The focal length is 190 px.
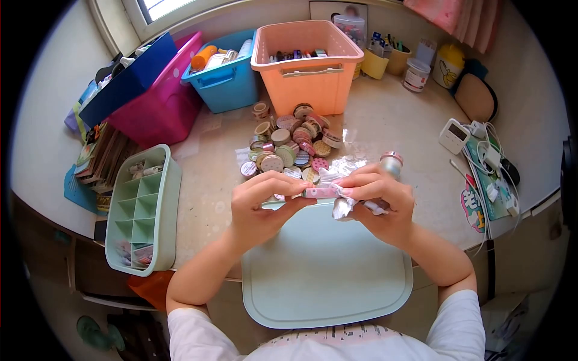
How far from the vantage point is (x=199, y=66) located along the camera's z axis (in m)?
0.368

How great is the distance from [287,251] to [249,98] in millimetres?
390

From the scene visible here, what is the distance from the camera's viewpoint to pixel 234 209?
0.204m

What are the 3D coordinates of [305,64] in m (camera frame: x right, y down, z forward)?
(0.020, -0.209, 0.281)

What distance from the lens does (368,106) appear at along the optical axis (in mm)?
444

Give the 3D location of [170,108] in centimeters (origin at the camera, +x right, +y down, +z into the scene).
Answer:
(-30.6, -18.3, 35.7)

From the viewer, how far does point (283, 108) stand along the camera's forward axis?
1.307 ft

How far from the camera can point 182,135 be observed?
443mm

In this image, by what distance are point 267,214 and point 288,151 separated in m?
0.163

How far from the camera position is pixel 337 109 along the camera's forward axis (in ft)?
1.364

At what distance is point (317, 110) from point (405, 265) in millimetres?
380

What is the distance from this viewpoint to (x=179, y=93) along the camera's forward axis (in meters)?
0.375

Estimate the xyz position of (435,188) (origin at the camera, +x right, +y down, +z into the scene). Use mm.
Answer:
(322, 13, 332)

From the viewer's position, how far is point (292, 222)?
0.322m

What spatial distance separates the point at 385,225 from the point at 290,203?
0.120 m

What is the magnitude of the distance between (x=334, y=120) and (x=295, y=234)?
291 mm

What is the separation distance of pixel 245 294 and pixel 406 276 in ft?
0.954

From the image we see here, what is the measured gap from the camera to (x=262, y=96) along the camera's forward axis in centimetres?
46.9
